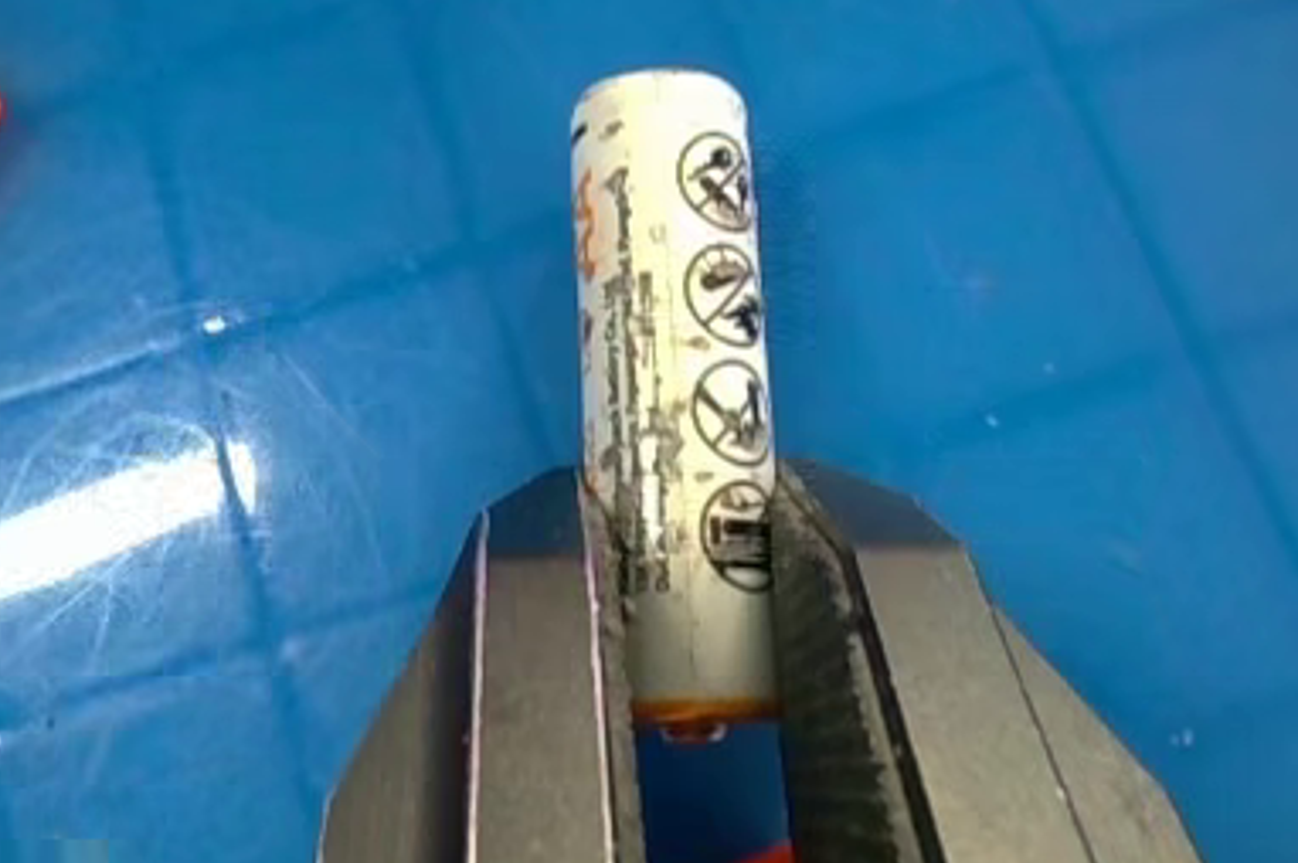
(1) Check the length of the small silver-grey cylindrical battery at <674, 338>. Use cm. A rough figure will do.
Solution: 5 centimetres.
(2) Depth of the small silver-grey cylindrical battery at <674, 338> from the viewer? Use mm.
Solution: 98 millimetres.
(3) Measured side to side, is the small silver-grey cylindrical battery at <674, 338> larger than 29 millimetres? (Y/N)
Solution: N.
